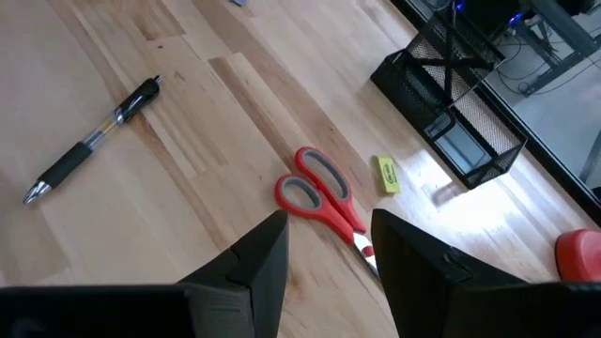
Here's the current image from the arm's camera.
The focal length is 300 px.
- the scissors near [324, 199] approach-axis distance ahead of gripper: 6.5 in
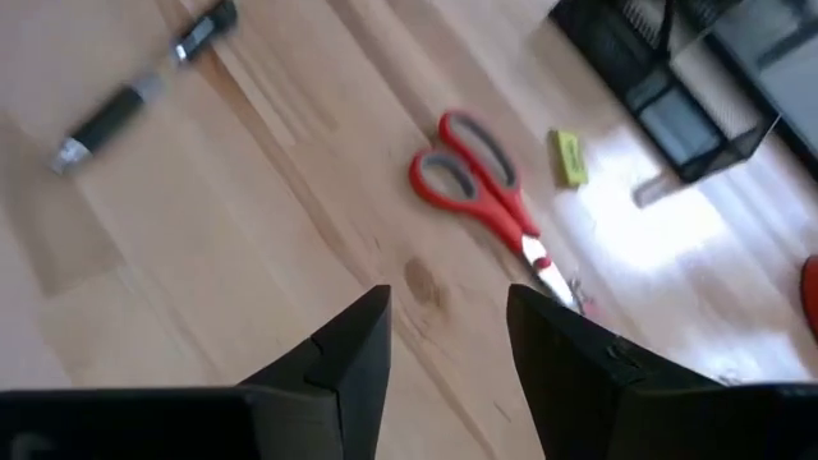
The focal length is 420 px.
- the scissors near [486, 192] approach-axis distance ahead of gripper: 6.5 in
